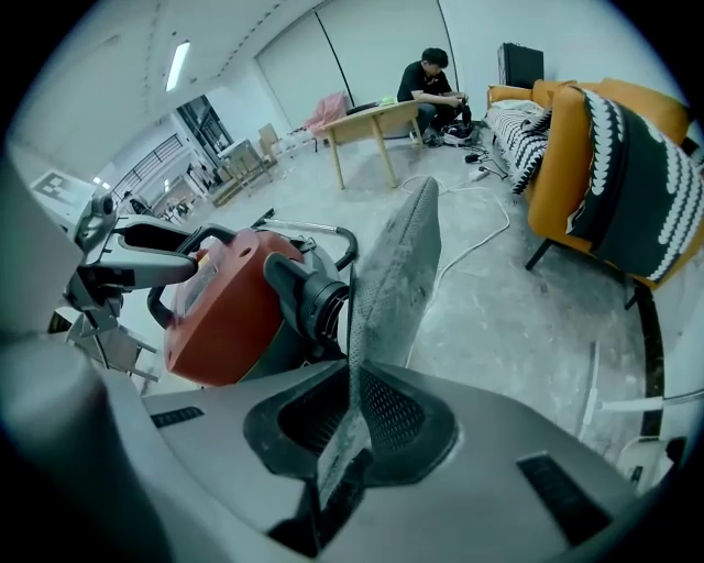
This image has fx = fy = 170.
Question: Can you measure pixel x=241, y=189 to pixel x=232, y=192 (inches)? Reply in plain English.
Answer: Between pixel x=241, y=189 and pixel x=232, y=192, the distance is 8.6 inches.

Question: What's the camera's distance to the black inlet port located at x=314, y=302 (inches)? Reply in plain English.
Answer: From the lens, the black inlet port located at x=314, y=302 is about 5.0 inches away.

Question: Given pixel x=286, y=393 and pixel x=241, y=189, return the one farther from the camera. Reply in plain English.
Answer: Of the pair pixel x=286, y=393 and pixel x=241, y=189, the one farther out is pixel x=241, y=189.

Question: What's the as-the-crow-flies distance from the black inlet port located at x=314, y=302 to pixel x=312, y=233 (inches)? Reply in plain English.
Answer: Measured in 3D, the distance from the black inlet port located at x=314, y=302 to pixel x=312, y=233 is 34.1 inches.

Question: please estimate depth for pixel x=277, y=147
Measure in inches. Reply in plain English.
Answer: The depth at pixel x=277, y=147 is 121.9 inches.

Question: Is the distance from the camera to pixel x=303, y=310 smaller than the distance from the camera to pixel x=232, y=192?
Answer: Yes.

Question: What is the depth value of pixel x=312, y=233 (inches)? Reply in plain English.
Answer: Seen from the camera, pixel x=312, y=233 lies at a depth of 36.1 inches.

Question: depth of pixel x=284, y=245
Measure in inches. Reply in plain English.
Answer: Pixel x=284, y=245 has a depth from the camera of 7.7 inches.

